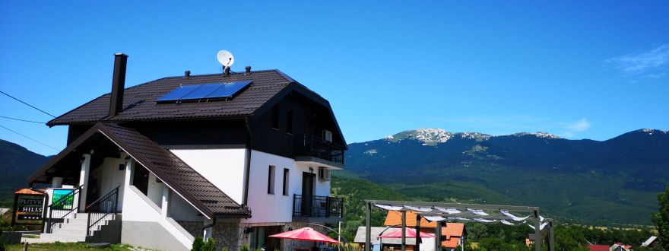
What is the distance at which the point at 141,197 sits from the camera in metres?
18.9

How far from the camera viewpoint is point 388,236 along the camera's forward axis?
87.5 ft

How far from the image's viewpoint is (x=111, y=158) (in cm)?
2131

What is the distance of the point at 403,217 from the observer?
17.4 metres

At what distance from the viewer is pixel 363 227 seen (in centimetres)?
4628

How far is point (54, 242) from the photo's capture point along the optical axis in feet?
58.8

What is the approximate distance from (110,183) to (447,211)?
1248 centimetres

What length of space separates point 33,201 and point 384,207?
1384cm

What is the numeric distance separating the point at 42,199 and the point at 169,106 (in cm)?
603

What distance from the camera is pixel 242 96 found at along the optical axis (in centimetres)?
2114

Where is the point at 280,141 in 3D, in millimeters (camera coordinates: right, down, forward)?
(-2134, 642, 22375)

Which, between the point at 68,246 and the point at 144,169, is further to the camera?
the point at 144,169

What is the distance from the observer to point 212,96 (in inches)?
839

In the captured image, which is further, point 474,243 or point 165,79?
point 474,243

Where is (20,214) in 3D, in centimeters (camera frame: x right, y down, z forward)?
(-1153, 328, 2091)

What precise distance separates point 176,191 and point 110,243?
10.1ft

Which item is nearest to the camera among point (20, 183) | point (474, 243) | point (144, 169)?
point (144, 169)

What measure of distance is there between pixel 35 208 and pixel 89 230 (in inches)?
181

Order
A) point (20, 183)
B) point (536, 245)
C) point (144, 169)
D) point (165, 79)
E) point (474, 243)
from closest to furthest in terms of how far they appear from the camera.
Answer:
point (536, 245) → point (144, 169) → point (165, 79) → point (20, 183) → point (474, 243)

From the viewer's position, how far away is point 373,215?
6850cm

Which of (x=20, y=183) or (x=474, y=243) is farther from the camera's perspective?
(x=474, y=243)

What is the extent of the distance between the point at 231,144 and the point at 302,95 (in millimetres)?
4770

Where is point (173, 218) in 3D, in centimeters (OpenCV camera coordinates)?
(-557, 323, 1973)
